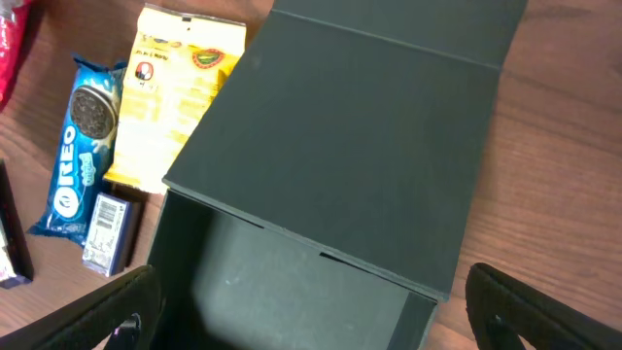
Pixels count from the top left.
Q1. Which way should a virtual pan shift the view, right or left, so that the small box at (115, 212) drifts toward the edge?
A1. right

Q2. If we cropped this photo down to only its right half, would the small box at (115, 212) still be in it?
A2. no

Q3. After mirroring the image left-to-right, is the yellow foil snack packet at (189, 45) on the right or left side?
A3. right

